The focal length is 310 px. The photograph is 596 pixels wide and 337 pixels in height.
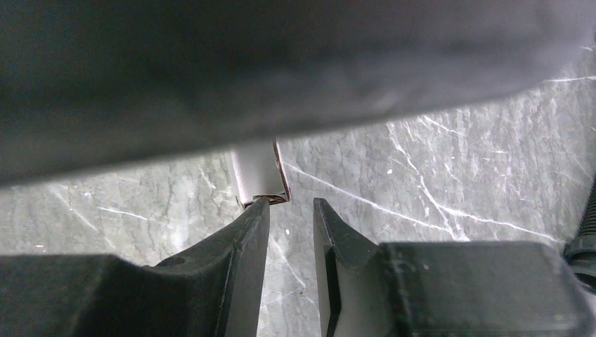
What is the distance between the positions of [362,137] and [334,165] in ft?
0.124

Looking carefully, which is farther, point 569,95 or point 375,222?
point 569,95

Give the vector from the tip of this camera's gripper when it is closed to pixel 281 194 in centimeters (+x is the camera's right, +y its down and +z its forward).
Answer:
(-0.6, -0.4, 0.8)

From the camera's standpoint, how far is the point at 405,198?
0.281 meters

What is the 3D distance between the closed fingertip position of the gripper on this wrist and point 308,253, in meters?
0.111

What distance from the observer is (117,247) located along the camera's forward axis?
0.672ft

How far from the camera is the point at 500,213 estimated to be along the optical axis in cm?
31.7

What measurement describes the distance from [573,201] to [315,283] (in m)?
0.328

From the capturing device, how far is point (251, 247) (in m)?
0.101

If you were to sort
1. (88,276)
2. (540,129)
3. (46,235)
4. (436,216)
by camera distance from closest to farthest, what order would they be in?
(88,276) < (46,235) < (436,216) < (540,129)

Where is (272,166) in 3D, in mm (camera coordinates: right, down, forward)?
(-16, 0, 157)

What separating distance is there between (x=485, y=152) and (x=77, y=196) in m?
0.360

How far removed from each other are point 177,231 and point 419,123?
0.234 metres

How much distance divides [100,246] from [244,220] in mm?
150

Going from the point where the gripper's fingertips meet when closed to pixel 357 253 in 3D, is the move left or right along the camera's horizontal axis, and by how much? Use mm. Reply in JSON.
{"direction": "right", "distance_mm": 20}

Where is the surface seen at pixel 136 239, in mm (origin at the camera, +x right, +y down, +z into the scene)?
(-115, 50, 209)

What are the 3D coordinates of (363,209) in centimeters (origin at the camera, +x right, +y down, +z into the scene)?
(5.2, 3.7, 26.6)

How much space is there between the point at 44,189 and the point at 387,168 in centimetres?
25.7

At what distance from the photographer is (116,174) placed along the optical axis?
208mm

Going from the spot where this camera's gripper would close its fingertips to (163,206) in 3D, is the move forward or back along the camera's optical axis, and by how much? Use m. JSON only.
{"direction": "forward", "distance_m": 0.067}

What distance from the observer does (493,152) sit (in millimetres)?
320

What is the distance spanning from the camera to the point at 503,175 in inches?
12.68

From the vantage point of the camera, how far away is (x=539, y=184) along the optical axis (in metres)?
0.338

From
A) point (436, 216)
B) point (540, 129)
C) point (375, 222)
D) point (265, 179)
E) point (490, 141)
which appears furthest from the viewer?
point (540, 129)

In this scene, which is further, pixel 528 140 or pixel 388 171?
pixel 528 140

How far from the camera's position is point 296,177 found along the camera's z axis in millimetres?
249

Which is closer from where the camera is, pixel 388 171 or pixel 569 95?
pixel 388 171
